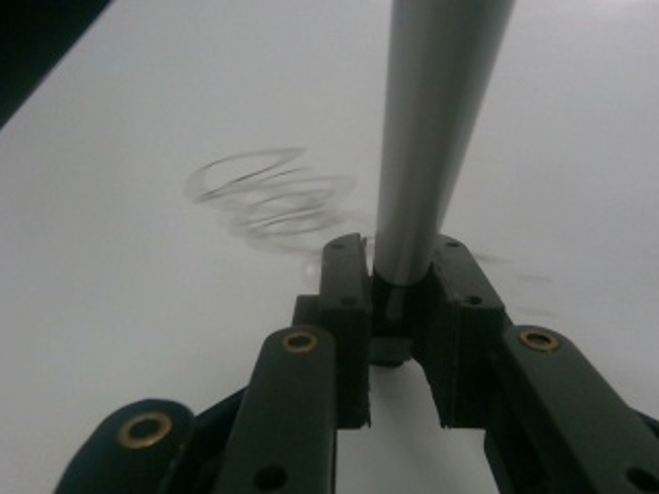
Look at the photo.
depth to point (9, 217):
20.6 centimetres
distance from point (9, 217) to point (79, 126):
5.2 centimetres
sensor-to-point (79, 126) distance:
22.2 centimetres
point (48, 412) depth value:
15.5 centimetres
